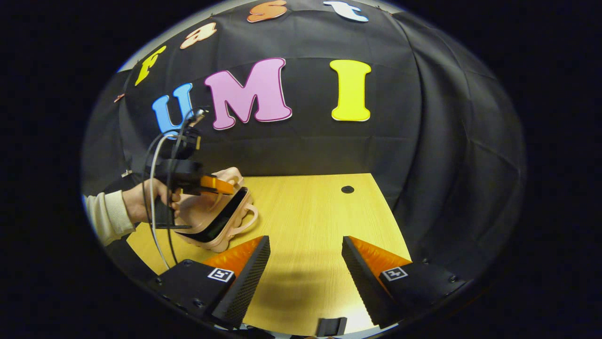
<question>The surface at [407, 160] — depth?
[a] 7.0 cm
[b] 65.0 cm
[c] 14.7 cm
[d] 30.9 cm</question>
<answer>[b] 65.0 cm</answer>
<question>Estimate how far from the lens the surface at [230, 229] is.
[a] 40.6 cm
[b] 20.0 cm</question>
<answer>[a] 40.6 cm</answer>
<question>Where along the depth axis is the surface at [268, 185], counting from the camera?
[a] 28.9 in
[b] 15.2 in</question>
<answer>[a] 28.9 in</answer>
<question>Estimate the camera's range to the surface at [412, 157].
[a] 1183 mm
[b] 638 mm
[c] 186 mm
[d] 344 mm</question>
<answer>[b] 638 mm</answer>
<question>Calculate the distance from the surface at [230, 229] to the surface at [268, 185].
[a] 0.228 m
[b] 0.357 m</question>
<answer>[b] 0.357 m</answer>
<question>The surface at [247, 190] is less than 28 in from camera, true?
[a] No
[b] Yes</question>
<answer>[b] Yes</answer>
